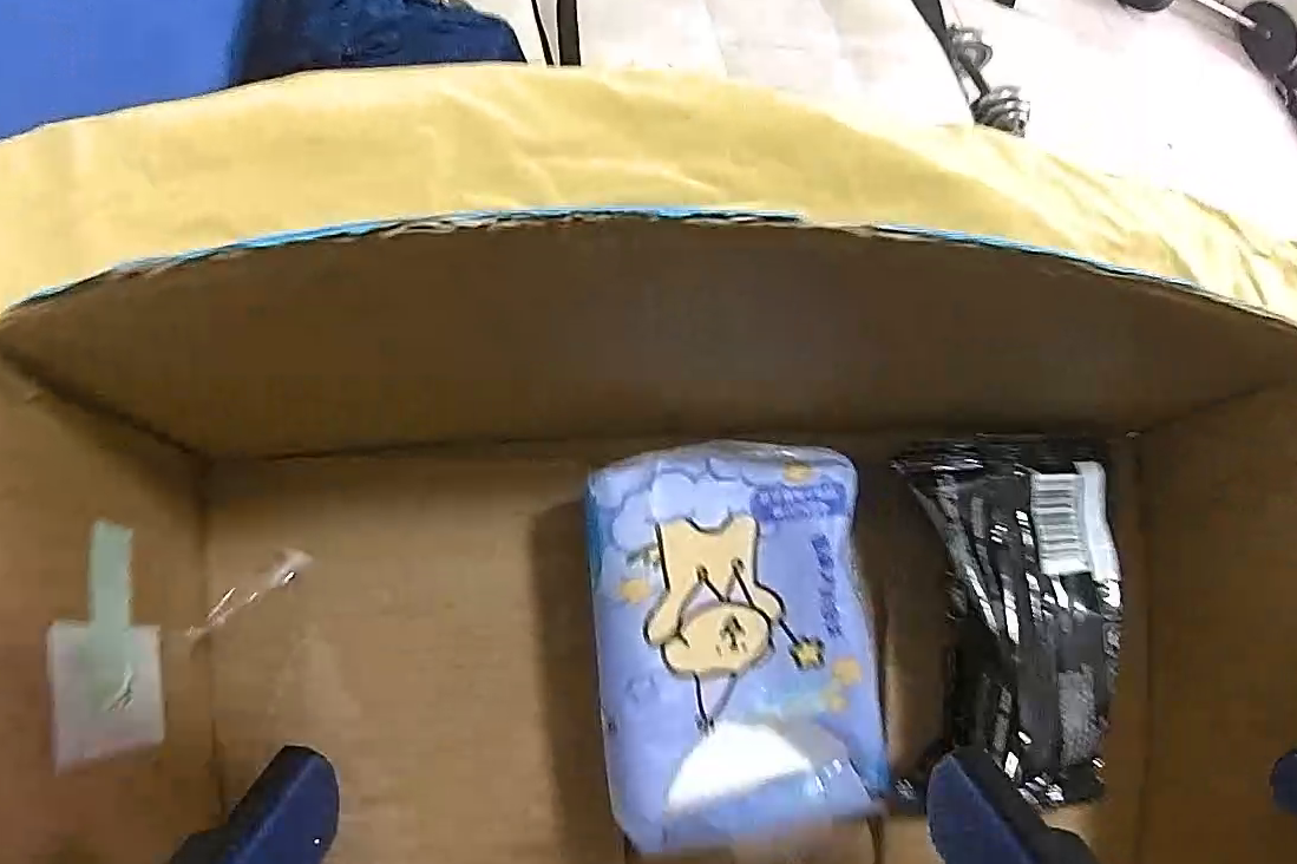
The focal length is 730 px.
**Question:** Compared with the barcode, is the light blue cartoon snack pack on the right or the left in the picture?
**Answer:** left

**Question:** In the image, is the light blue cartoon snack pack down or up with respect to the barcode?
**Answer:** down

